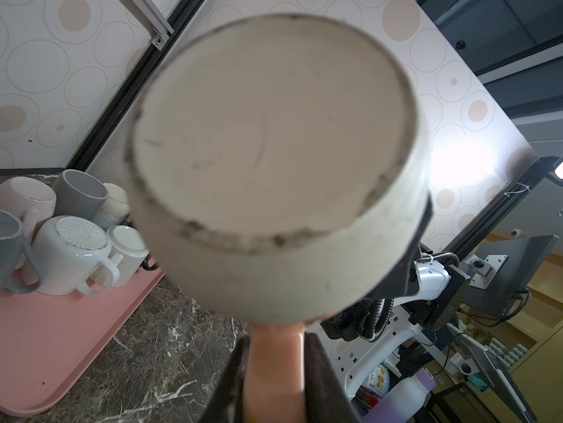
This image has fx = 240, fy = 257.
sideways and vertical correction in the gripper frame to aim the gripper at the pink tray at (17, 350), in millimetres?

left 313, down 182

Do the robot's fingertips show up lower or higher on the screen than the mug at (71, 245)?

lower

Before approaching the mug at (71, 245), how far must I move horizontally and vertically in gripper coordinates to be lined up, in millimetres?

left 294, down 108

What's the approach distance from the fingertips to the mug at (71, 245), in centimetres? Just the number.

22.8

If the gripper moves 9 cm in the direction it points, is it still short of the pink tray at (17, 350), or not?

yes

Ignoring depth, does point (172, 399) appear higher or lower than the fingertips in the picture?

lower

